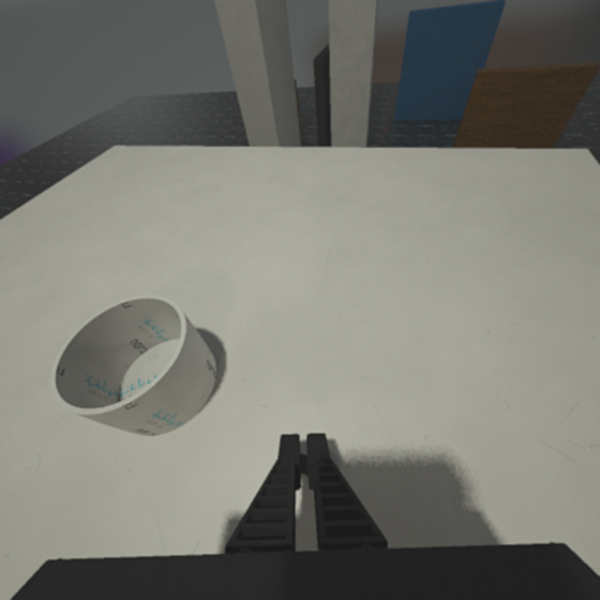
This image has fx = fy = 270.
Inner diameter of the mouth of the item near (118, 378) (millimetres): 80 mm
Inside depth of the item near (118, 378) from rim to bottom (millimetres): 58 mm
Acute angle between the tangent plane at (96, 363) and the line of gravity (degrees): 2 deg
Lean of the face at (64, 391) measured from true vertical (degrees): 0 deg
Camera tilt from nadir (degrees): 39 deg
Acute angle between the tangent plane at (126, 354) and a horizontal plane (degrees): 87 deg
